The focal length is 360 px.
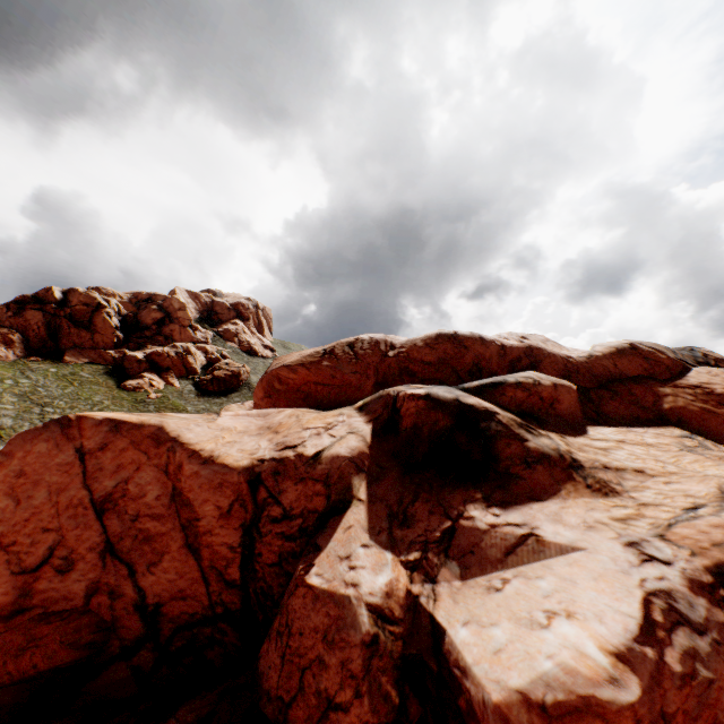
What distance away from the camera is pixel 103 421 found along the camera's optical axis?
17562 millimetres

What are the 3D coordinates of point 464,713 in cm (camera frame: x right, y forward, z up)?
(242, 857, -832)

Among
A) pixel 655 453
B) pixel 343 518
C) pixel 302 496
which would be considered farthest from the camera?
pixel 655 453

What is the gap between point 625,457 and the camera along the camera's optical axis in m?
15.8

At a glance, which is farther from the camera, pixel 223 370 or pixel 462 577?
pixel 223 370

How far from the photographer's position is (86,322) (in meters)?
58.0

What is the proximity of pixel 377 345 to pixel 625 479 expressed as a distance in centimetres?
1670

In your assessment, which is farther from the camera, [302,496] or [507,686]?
[302,496]

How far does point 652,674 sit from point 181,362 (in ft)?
215

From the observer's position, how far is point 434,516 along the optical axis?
1409 cm

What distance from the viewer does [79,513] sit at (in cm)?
1577

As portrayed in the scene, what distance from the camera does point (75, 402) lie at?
149ft

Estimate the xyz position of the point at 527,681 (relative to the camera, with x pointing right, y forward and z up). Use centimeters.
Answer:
(364, 794, -701)

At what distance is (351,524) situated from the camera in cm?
1350

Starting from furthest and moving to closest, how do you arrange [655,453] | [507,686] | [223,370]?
[223,370] → [655,453] → [507,686]

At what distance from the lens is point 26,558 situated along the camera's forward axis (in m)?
15.0

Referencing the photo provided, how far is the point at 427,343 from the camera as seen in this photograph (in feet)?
81.6

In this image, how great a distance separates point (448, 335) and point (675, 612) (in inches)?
710

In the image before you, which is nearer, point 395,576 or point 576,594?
point 576,594

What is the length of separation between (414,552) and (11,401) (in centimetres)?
5010

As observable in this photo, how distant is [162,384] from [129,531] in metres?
46.4

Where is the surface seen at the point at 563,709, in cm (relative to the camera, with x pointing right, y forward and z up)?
(412, 739, -711)

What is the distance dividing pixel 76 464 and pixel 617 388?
29.8 meters
